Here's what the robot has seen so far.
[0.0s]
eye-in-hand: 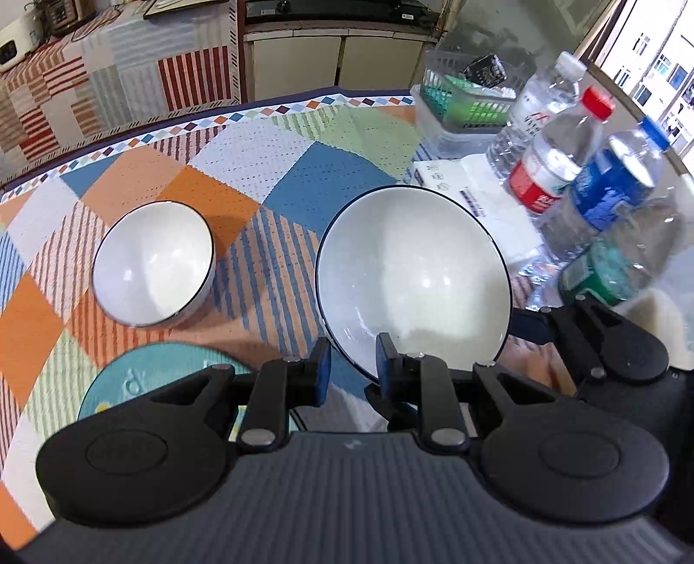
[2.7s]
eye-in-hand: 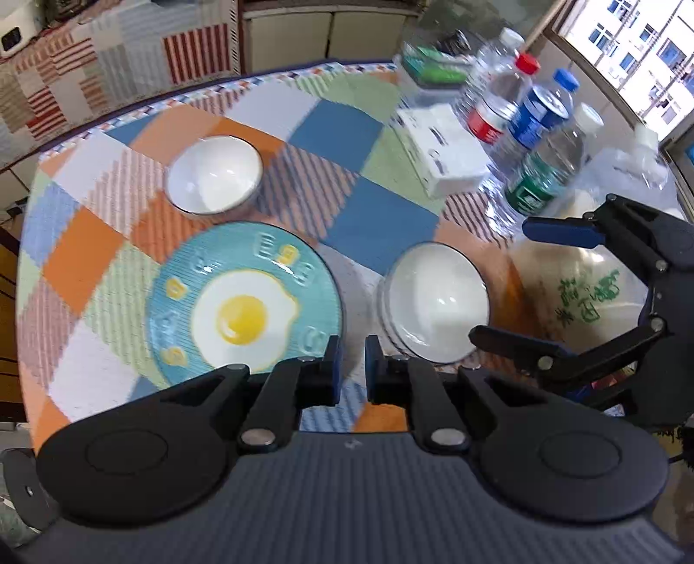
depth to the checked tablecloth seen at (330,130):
46.3cm.
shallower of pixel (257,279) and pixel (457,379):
Pixel (457,379).
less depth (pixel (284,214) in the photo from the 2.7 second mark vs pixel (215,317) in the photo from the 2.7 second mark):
Pixel (215,317) in the photo from the 2.7 second mark.
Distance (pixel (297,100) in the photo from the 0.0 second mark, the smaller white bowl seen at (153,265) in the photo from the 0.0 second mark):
31.7cm.
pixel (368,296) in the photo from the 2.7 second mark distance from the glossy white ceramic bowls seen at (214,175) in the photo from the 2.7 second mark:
24.6cm.
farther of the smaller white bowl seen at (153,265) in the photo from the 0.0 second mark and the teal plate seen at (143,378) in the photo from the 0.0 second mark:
The smaller white bowl.
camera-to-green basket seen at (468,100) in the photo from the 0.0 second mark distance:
31.6cm.
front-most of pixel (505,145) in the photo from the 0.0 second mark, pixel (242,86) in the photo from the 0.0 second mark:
Pixel (505,145) in the photo from the 0.0 second mark.
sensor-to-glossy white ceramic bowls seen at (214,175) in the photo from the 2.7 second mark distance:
37.8cm.
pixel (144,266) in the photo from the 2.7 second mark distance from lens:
34.4cm.
